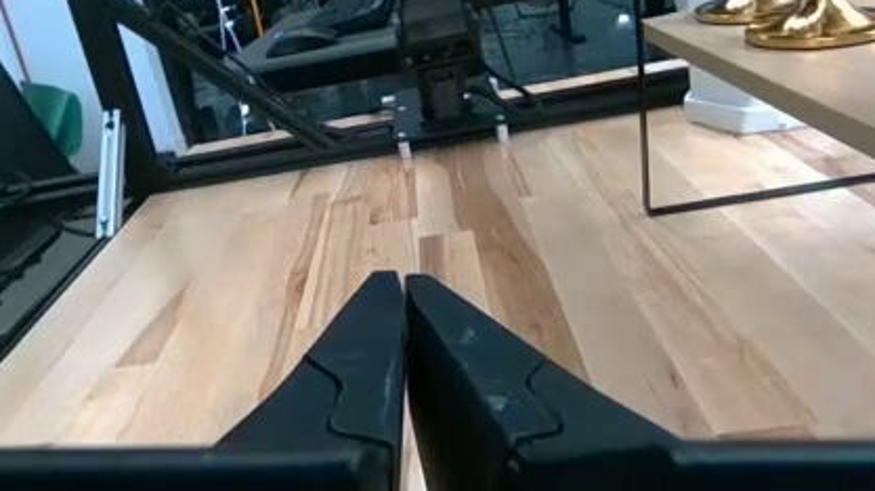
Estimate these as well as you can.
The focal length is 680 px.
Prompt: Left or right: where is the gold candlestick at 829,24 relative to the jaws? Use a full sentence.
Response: To line up with the gold candlestick at 829,24, the gripper must shift right.

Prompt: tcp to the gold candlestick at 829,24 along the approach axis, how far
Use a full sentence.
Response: For the fingertips to be even with the gold candlestick at 829,24, the arm must advance 9.9 in.

